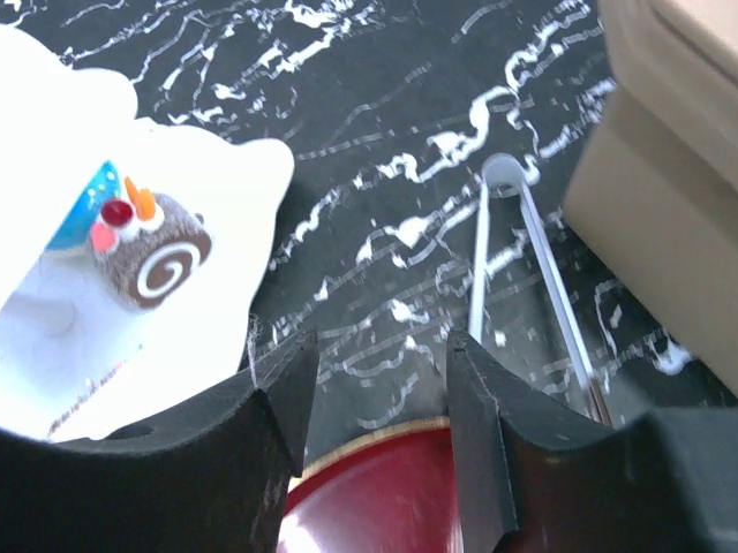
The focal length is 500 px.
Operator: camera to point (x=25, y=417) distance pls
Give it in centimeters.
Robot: Estimated at 28.6 cm.
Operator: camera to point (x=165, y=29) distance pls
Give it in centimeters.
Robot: Estimated at 35.8 cm.
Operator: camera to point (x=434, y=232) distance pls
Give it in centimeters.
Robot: Estimated at 29.1 cm.
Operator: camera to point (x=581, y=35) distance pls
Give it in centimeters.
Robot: Estimated at 31.6 cm.
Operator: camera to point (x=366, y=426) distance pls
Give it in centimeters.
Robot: Estimated at 26.6 cm.
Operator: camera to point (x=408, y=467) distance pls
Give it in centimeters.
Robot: Estimated at 25.2 cm.
